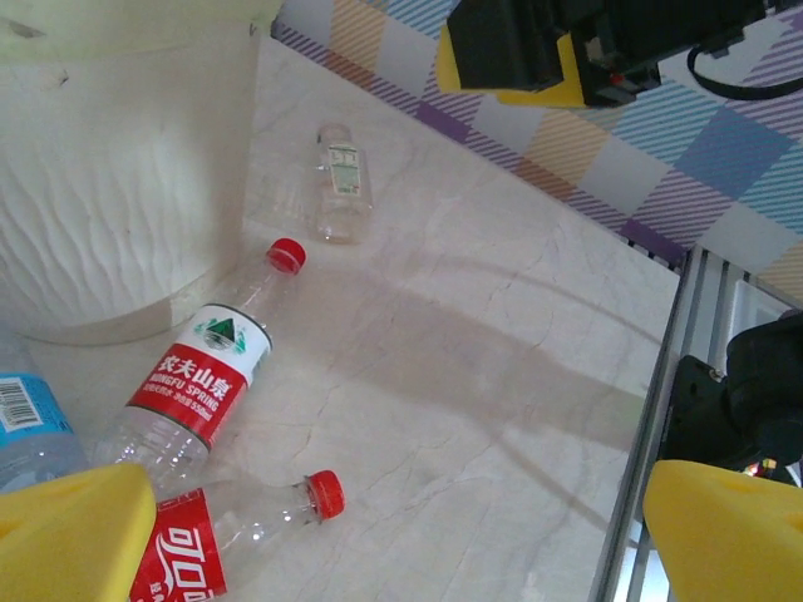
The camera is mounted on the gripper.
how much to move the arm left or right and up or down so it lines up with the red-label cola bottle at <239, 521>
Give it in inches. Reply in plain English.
The sideways and vertical offset from the gripper's axis to the red-label cola bottle at <239, 521> is 3.9 inches left and 7.4 inches down.

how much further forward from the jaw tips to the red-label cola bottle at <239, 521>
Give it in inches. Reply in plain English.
Looking down the gripper's axis, the fingertips are behind the red-label cola bottle at <239, 521> by 5.9 inches.

